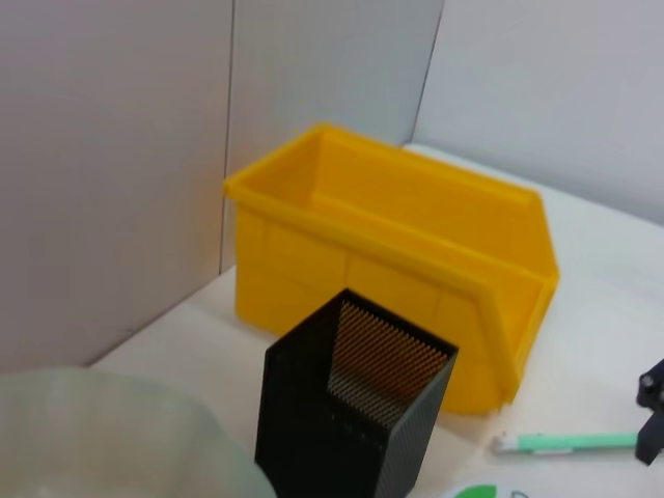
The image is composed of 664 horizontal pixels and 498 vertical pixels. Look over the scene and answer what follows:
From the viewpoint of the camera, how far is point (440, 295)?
0.38 metres

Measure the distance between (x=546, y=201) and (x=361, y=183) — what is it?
0.31 m

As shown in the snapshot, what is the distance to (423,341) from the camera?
33.5 cm

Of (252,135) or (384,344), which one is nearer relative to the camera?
(384,344)

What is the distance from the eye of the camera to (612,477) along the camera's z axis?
1.341 feet

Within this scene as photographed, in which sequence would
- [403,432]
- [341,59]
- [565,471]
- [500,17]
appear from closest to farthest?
[403,432], [565,471], [341,59], [500,17]

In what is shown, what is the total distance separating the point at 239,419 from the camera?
410mm

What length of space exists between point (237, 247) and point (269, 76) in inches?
5.41

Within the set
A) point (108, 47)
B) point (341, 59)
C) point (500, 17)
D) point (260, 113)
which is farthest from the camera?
point (500, 17)

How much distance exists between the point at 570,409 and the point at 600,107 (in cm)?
41.0

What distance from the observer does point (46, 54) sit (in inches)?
12.17

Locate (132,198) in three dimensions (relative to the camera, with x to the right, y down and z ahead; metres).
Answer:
(-0.122, -0.034, 0.403)

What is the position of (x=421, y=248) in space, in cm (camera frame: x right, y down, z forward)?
(7.8, -0.3, 51.2)

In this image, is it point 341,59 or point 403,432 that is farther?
point 341,59

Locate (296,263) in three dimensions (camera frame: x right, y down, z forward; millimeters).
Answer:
(-20, 8, 425)

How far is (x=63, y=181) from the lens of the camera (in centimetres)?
35.0

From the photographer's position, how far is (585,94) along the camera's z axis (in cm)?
72.5

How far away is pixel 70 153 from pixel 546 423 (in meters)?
0.35

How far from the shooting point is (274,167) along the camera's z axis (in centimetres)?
45.9

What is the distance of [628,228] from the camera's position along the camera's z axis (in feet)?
2.29

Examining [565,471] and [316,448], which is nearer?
[316,448]

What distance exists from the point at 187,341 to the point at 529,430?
0.812 feet

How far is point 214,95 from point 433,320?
0.691ft
